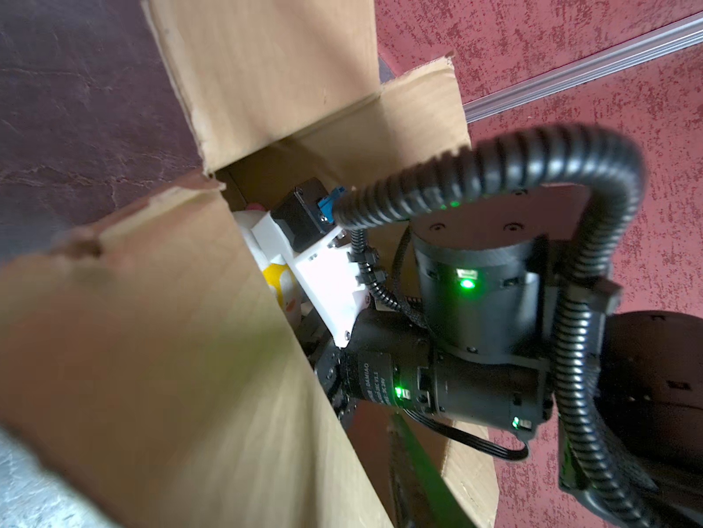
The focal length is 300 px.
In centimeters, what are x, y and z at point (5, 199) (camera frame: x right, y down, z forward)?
(-19.4, -3.4, 15.0)

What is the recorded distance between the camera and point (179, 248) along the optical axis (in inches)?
2.19

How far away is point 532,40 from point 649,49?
0.694 ft

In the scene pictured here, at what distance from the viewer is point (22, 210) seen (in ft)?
0.512

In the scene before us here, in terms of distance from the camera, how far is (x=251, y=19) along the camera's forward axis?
8.6 centimetres

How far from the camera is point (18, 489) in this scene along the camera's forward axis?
14.9cm

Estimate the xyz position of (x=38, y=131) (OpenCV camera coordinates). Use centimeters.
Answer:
(-18.9, -7.5, 16.3)

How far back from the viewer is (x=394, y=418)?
9.4 centimetres

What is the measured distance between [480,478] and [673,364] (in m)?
0.165

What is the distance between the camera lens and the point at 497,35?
555mm

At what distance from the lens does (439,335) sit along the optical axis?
0.487ft

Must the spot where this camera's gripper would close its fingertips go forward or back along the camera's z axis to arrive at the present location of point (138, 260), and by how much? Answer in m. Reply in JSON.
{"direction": "back", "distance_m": 0.048}

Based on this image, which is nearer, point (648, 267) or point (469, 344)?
point (469, 344)

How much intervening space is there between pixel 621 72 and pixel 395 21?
0.466 m

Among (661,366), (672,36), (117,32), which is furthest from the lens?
(672,36)

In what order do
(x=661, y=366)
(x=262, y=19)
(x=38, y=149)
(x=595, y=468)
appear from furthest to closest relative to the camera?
(x=38, y=149), (x=661, y=366), (x=595, y=468), (x=262, y=19)

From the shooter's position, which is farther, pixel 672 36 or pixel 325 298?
pixel 672 36

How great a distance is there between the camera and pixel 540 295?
0.122 metres

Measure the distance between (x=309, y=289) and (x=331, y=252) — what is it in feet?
0.073

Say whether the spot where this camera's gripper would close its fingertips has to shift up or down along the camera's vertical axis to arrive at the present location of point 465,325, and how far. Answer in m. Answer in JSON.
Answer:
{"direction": "up", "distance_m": 0.026}

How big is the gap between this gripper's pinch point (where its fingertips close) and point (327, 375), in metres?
0.077

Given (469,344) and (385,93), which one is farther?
(385,93)

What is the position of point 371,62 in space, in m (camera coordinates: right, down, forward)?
(0.010, -0.097, 0.154)

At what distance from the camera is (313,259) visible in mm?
157

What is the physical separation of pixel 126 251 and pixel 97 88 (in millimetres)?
229

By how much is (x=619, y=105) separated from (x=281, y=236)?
772 mm

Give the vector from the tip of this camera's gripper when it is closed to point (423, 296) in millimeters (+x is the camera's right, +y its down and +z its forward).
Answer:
(42, -36, 51)
